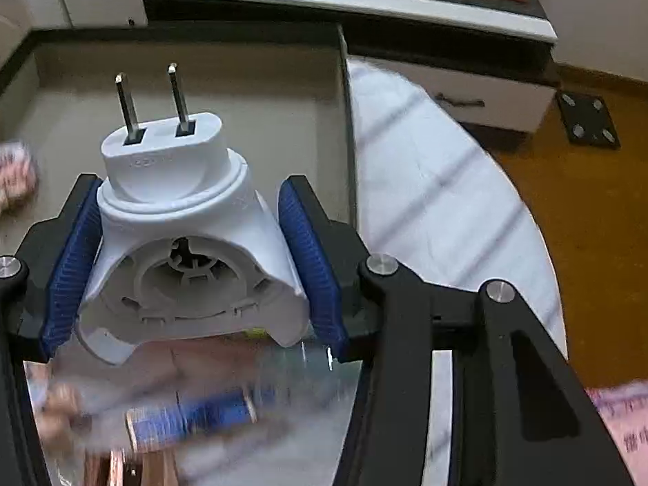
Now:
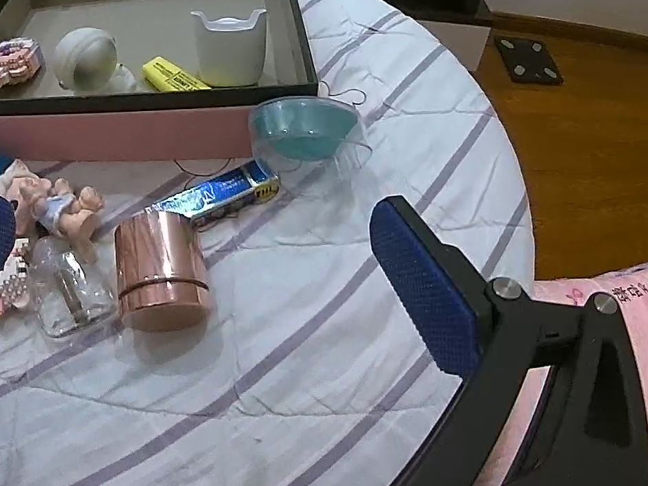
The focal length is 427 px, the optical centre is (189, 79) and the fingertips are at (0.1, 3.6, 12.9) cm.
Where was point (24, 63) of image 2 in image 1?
[22, 179]
